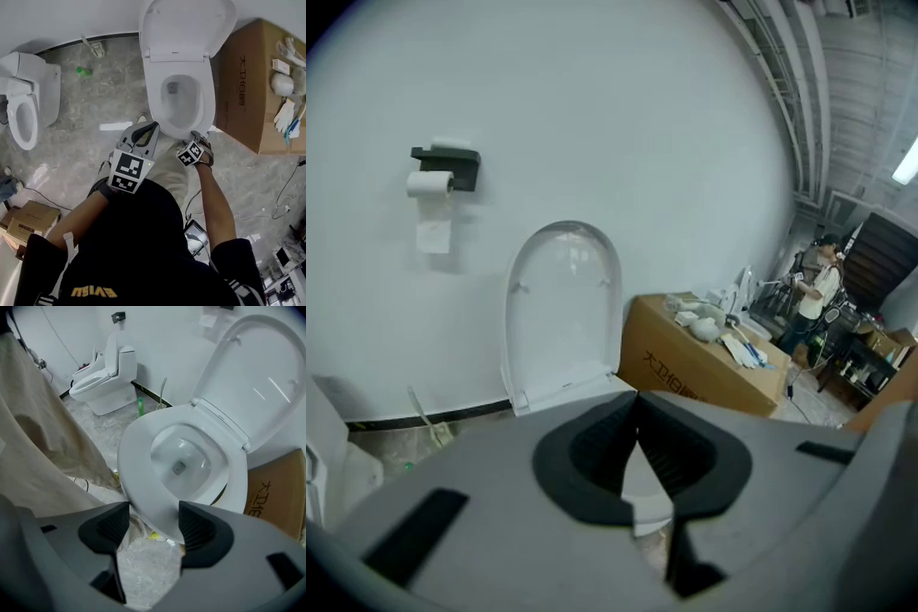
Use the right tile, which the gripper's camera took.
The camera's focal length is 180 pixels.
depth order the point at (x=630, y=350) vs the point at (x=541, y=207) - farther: The point at (x=630, y=350)
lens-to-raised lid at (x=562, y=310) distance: 51.6 cm
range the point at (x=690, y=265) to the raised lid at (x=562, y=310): 91.5 cm
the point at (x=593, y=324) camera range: 60.3 cm
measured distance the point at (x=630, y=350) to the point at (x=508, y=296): 74.5 cm
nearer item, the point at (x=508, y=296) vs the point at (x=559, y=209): The point at (x=508, y=296)
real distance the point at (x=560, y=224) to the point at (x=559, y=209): 18.6 cm
